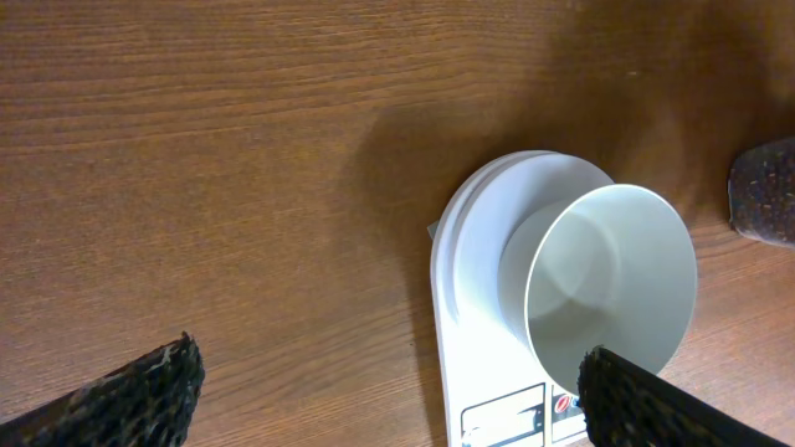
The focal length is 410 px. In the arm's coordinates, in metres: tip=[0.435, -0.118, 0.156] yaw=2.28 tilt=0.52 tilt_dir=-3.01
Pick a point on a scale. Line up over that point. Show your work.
Scale: pixel (509, 409)
Spot straight below the gripper: (318, 270)
Offset right in the picture ~ 0.130 m
Offset up in the picture ~ -0.101 m
Picture right, in the arm's axes = (cos(yaw), sin(yaw)) = (cos(2.28), sin(2.28)) = (-0.651, 0.759)
Picture up, in the arm's axes = (-sin(yaw), cos(yaw)) = (-0.759, -0.651)
Move = offset right * picture right + offset up * picture up = 0.130 * (-0.651, 0.759) + (-0.101) * (-0.759, -0.651) = (-0.008, 0.164) m
Goal = tip + move = (0.435, -0.118) + (-0.008, 0.164) = (0.427, 0.046) m
Length of the move = sqrt((-0.008)**2 + 0.164**2) = 0.164 m
Lined up before the move (within 0.02 m)? 0.164 >= 0.02, so no
